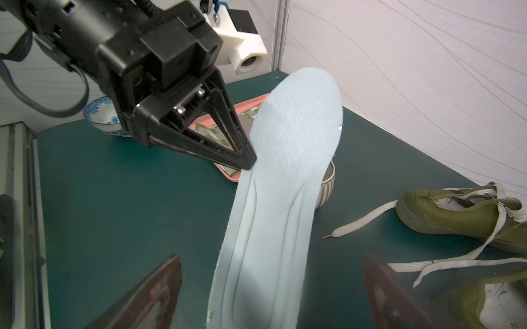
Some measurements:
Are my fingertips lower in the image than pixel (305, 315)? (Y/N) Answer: N.
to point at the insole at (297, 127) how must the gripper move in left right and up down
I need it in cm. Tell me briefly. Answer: I'd say 2.4 cm right and 4.5 cm up.
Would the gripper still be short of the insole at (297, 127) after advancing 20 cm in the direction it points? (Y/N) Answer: N
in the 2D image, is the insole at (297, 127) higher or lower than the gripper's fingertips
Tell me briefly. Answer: The insole at (297, 127) is higher in the 2D image.
